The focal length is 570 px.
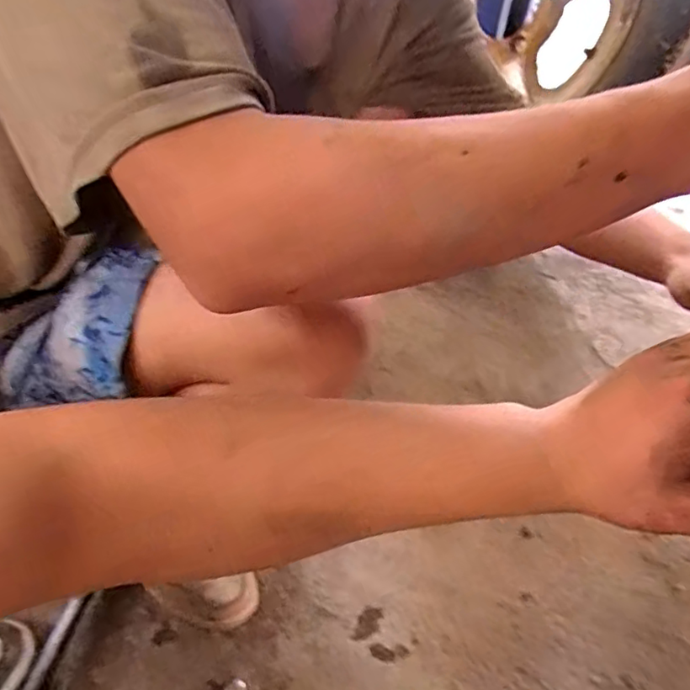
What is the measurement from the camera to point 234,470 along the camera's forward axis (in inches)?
9.68

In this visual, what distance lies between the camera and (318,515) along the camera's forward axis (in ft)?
0.848

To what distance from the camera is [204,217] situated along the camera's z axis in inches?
9.55

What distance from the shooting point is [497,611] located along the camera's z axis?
2.105 ft

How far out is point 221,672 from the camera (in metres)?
0.601

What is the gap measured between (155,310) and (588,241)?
34.2 centimetres

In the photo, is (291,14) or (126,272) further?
(291,14)

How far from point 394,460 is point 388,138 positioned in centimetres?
14.1

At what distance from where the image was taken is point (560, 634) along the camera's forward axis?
63.0cm

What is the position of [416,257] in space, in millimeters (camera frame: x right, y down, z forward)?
(32, -39, 255)

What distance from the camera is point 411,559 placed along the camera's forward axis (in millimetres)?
674

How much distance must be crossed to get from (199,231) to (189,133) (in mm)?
42

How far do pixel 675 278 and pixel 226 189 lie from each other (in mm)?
309

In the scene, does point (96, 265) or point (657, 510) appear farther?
point (96, 265)

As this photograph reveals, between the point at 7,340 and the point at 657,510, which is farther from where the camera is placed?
the point at 7,340

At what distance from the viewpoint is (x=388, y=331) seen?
3.011 feet

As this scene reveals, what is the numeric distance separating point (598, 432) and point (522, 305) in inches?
30.69

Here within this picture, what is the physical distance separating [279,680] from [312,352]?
431 mm

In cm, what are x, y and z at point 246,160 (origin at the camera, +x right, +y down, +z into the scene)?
(-4.0, -7.5, 23.3)

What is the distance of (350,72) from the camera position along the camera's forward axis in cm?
48.4

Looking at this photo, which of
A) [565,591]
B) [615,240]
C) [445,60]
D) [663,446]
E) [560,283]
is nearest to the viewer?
[663,446]

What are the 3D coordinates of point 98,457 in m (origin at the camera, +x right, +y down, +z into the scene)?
(-0.101, 0.046, 0.234)

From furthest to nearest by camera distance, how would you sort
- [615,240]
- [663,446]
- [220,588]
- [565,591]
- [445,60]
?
[565,591] > [220,588] > [445,60] > [615,240] > [663,446]
